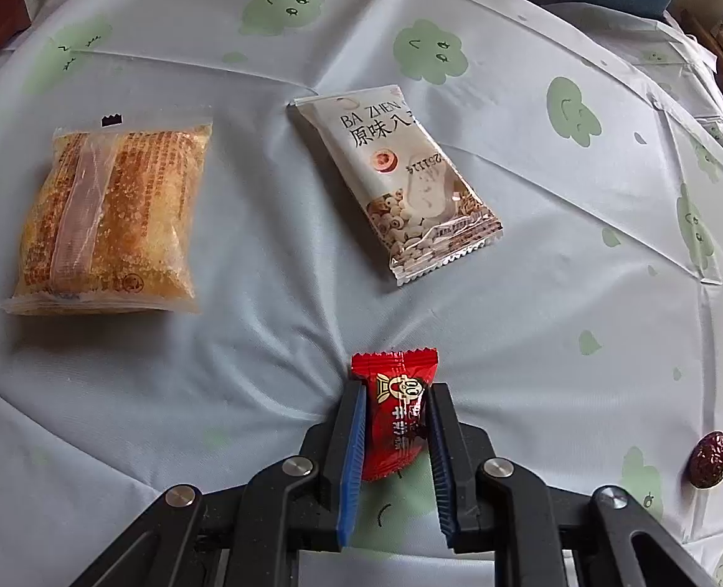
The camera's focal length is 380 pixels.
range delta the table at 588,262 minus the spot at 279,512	9 centimeters
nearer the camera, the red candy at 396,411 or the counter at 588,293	the red candy
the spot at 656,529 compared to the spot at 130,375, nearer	the spot at 656,529
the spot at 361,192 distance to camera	14 centimeters
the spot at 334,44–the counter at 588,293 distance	18 centimeters
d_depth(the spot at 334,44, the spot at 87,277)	8 centimeters
